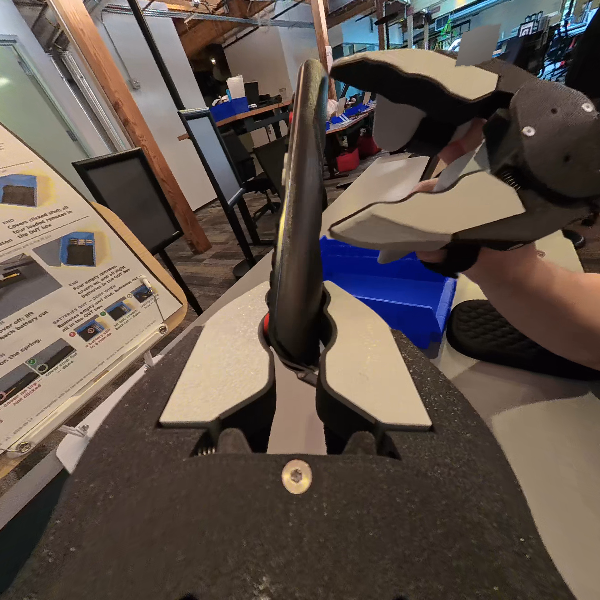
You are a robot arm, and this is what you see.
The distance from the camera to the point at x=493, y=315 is 0.40 m.
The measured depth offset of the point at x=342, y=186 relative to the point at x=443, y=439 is 1.61 m.
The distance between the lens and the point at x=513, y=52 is 2.90 m.
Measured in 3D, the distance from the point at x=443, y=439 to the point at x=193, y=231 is 3.29 m.
